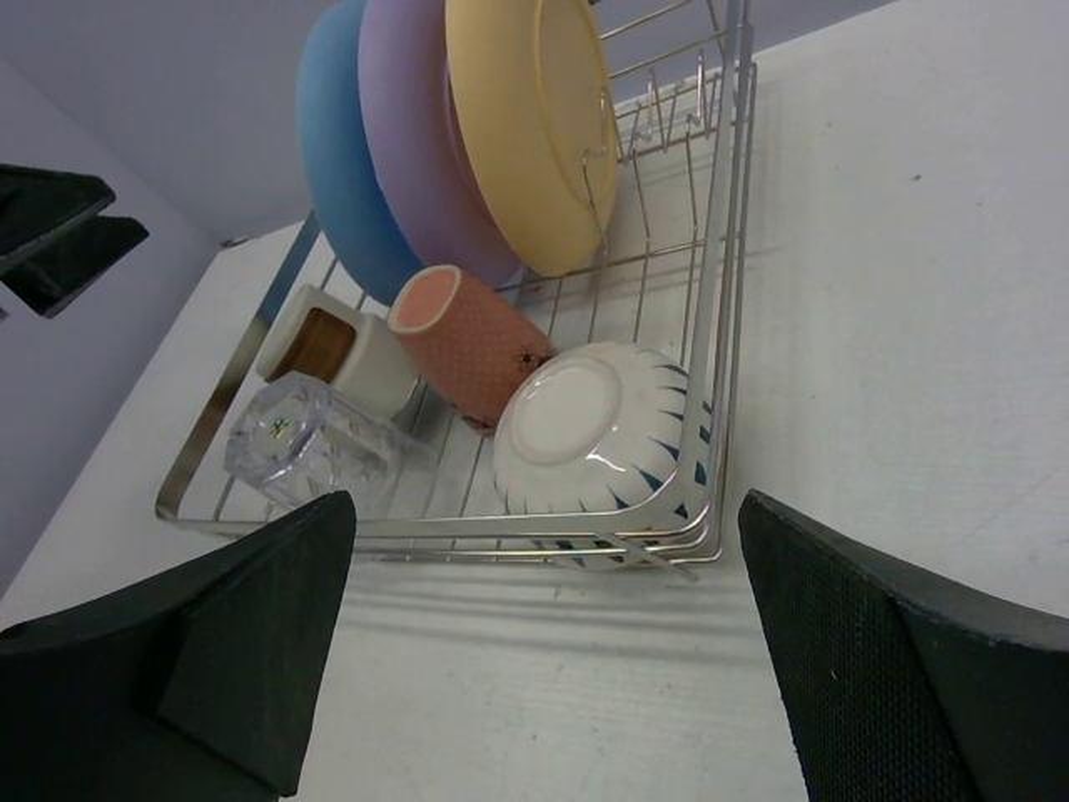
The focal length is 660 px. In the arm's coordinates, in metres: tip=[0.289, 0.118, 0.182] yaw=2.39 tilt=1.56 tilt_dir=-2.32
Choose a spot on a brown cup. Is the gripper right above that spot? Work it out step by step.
Brown cup: pixel (473, 346)
Going straight down, the gripper lands at: (757, 686)
Offset right in the picture ~ -0.082 m
Offset up in the picture ~ 0.148 m
Picture right, in the arm's axes = (cos(yaw), sin(yaw)) = (cos(2.39), sin(2.39)) = (-0.731, 0.683)
Picture up, in the arm's axes = (-sin(yaw), cos(yaw)) = (-0.683, -0.731)
Move = offset right * picture right + offset up * picture up = -0.082 * (-0.731, 0.683) + 0.148 * (-0.683, -0.731) = (-0.041, -0.164) m
New position = tip + move = (0.289, 0.118) + (-0.041, -0.164) = (0.248, -0.046) m
Distance to move = sqrt((-0.041)**2 + (-0.164)**2) = 0.169 m
Lined up (within 0.02 m)? 0.169 >= 0.02, so no
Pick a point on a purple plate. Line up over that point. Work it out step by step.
Purple plate: pixel (425, 176)
Going straight down, the gripper lands at: (757, 686)
Offset right in the picture ~ -0.086 m
Offset up in the picture ~ 0.232 m
Picture right, in the arm's axes = (cos(yaw), sin(yaw)) = (cos(2.39), sin(2.39)) = (-0.731, 0.683)
Picture up, in the arm's axes = (-sin(yaw), cos(yaw)) = (-0.683, -0.731)
Move = offset right * picture right + offset up * picture up = -0.086 * (-0.731, 0.683) + 0.232 * (-0.683, -0.731) = (-0.096, -0.228) m
New position = tip + move = (0.289, 0.118) + (-0.096, -0.228) = (0.193, -0.110) m
Distance to move = sqrt((-0.096)**2 + (-0.228)**2) = 0.247 m
Lined up before the move (within 0.02 m)? 0.247 >= 0.02, so no
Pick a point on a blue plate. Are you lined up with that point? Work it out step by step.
Blue plate: pixel (364, 238)
Going straight down, the gripper lands at: (757, 686)
Offset right in the picture ~ -0.140 m
Offset up in the picture ~ 0.233 m
Picture right, in the arm's axes = (cos(yaw), sin(yaw)) = (cos(2.39), sin(2.39)) = (-0.731, 0.683)
Picture up, in the arm's axes = (-sin(yaw), cos(yaw)) = (-0.683, -0.731)
Move = offset right * picture right + offset up * picture up = -0.140 * (-0.731, 0.683) + 0.233 * (-0.683, -0.731) = (-0.057, -0.266) m
New position = tip + move = (0.289, 0.118) + (-0.057, -0.266) = (0.232, -0.148) m
Distance to move = sqrt((-0.057)**2 + (-0.266)**2) = 0.272 m
Lined up (within 0.02 m)? 0.272 >= 0.02, so no
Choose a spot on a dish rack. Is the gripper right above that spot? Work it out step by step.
Dish rack: pixel (662, 284)
Going straight down, the gripper lands at: (757, 686)
Offset right in the picture ~ -0.009 m
Offset up in the picture ~ 0.243 m
Picture right, in the arm's axes = (cos(yaw), sin(yaw)) = (cos(2.39), sin(2.39)) = (-0.731, 0.683)
Picture up, in the arm's axes = (-sin(yaw), cos(yaw)) = (-0.683, -0.731)
Move = offset right * picture right + offset up * picture up = -0.009 * (-0.731, 0.683) + 0.243 * (-0.683, -0.731) = (-0.159, -0.184) m
New position = tip + move = (0.289, 0.118) + (-0.159, -0.184) = (0.130, -0.066) m
Distance to move = sqrt((-0.159)**2 + (-0.184)**2) = 0.243 m
Lined up (within 0.02 m)? 0.243 >= 0.02, so no
